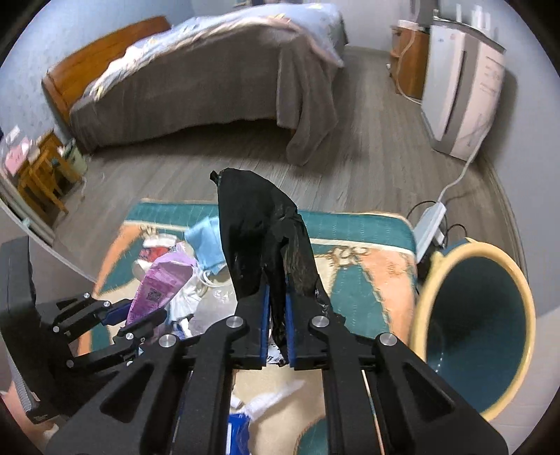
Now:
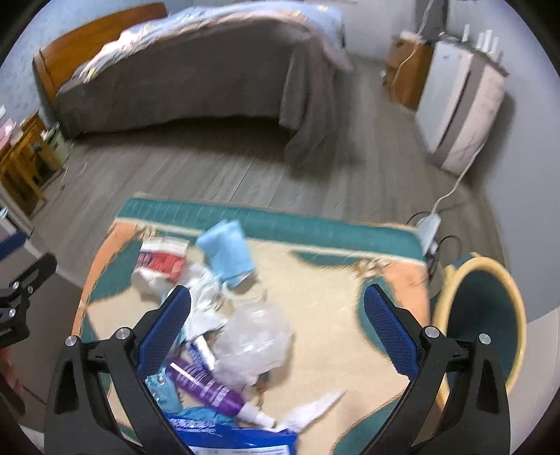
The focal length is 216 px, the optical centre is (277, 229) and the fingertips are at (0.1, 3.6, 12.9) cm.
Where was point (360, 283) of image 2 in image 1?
[334, 271]
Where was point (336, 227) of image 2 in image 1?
[312, 217]
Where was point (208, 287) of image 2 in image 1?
[193, 274]
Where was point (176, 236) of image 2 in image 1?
[172, 233]
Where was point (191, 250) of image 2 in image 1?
[183, 244]
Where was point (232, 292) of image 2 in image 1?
[215, 279]
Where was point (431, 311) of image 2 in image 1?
[414, 300]
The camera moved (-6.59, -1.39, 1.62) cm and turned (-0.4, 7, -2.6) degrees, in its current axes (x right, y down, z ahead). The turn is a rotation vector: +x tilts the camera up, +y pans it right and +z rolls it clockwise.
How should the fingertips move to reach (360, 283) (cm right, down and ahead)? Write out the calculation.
Same point in image 1: (334, 271)
Lens distortion: too large to triangulate
Depth by eye ≈ 24.5 cm
Right of the camera ≈ 10.2 cm
Down from the camera ≈ 6.7 cm
Offset = (right, down, depth) - fingertips = (10.2, 6.7, 24.5) - (0.1, 3.6, 12.9) = (10.1, 3.1, 11.6) cm
Would the fingertips close on that exact spot? no
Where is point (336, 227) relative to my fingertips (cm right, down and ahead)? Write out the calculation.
Same point in image 1: (312, 217)
Lens distortion: small
Corrected for the turn = (312, 217) rotated by (0.4, -7, 2.6) degrees = (286, 217)
Shift in x = 286 - 336 = -50 px
Pixels from centre = 286 - 277 = 9 px
Depth = (focal length · move right - pixels from centre · move ahead) / shift = (216 · (-6.59) - 9 · 1.62) / (-50) = (-1423.44 - 14.58) / (-50) = -1438.02 / (-50) = 28.8 cm
Right of the camera ≈ 8.1 cm
Down from the camera ≈ -0.3 cm
Offset = (right, down, depth) - fingertips = (8.1, -0.3, 28.8) - (0.1, 3.6, 12.9) = (8.0, -3.9, 15.9) cm
Would the fingertips close on that exact spot? no
